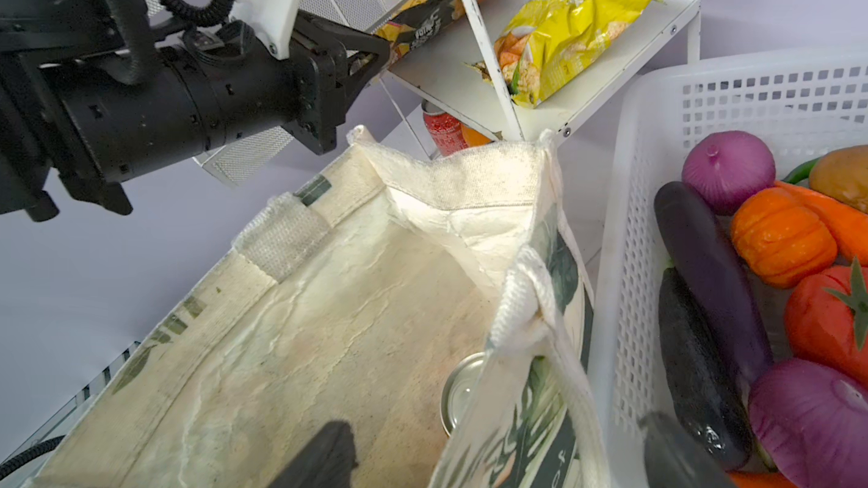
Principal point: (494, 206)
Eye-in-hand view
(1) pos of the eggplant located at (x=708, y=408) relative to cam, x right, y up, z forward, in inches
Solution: (5.6, -5.0, 10.6)
